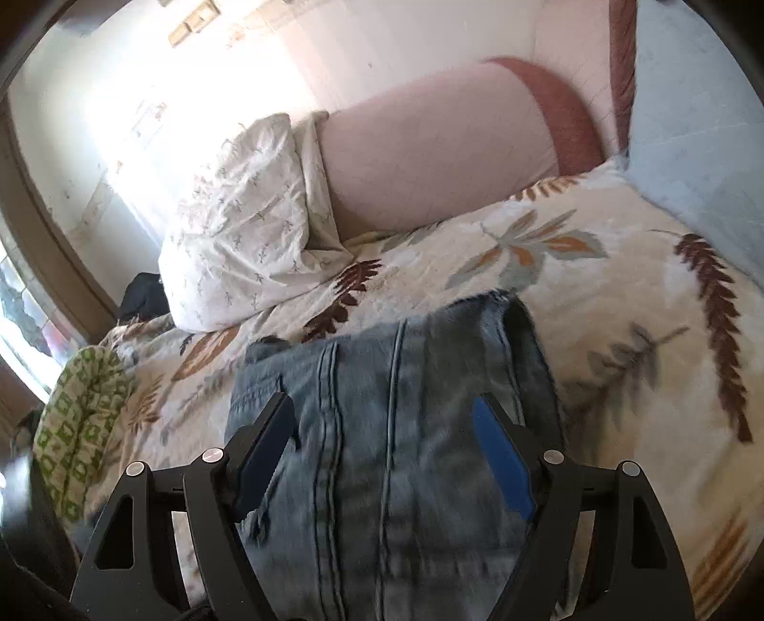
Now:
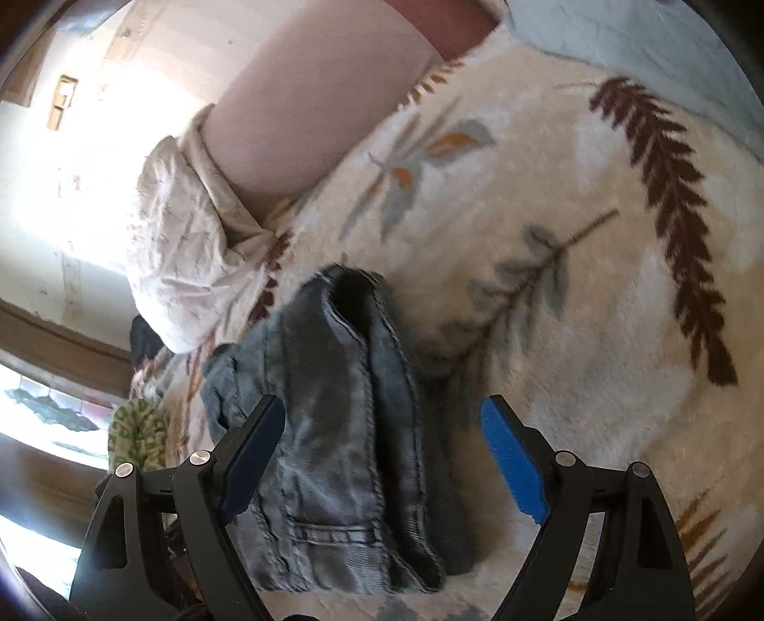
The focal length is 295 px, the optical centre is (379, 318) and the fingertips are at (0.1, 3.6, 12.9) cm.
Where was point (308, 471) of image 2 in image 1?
[443, 490]
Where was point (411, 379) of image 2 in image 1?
[561, 412]
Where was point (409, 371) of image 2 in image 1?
[557, 405]
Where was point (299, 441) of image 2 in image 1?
[430, 453]
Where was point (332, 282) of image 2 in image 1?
[506, 303]
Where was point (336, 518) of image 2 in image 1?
[468, 545]
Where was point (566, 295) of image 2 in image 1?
[658, 376]
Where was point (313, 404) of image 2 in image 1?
[454, 415]
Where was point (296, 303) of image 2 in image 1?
[445, 312]
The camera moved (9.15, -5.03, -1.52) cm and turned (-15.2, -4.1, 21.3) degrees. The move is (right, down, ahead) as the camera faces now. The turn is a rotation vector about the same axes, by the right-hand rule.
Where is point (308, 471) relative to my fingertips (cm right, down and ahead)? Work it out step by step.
In image 1: (443, 490)
Lens distortion: too large to triangulate
Depth by eye ~ 13.1 cm
Right of the camera ~ -3.6 cm
Down from the camera ~ 7.7 cm
Offset = (right, down, depth) - fingertips = (-3.6, 7.7, 13.1) - (0.1, 3.6, 12.9) = (-3.7, 4.1, 0.2) cm
Would closing now pinch that exact spot? no
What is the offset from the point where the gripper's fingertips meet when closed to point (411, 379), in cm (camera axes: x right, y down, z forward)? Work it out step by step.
In image 1: (561, 412)
Lens distortion: too large to triangulate
Depth by eye ~ 13.5 cm
Right of the camera = (x - centre x) * depth / focal length = (411 - 379) * 13.5 / 295 = 1.5 cm
Down from the camera = (y - centre y) * depth / focal length = (379 - 318) * 13.5 / 295 = 2.8 cm
Offset = (right, down, depth) - fingertips = (1.5, 2.8, 13.5) - (0.1, 3.6, 12.9) = (1.4, -0.8, 0.6) cm
Would closing now pinch that exact spot? maybe
